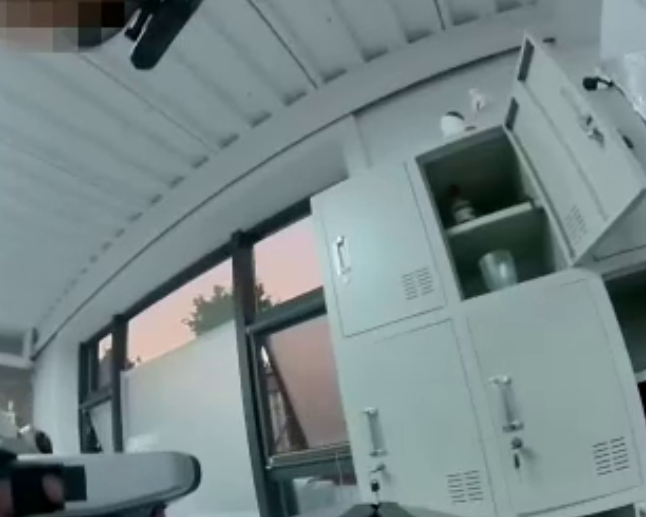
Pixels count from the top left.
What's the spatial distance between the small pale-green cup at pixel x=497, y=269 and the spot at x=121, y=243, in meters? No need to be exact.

approximately 2.7 m

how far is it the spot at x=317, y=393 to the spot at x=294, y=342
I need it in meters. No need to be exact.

approximately 0.3 m

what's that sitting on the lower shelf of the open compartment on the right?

it looks like a clear cup.

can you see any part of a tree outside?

yes, through the window

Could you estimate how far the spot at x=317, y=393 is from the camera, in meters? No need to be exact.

approximately 1.6 m

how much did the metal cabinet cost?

i can't tell its price from a photo.

